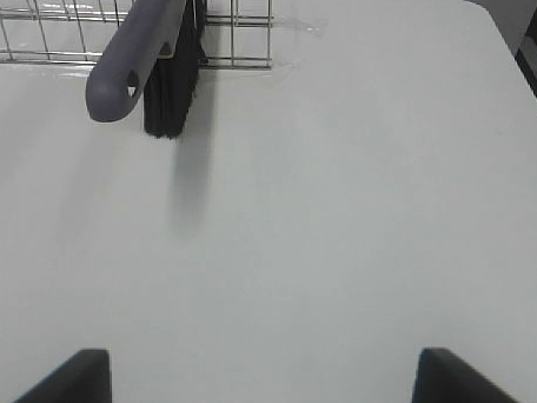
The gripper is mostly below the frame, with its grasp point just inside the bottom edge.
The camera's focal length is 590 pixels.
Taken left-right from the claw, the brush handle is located 66 mm left.
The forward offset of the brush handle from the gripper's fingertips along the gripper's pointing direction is 300 mm.
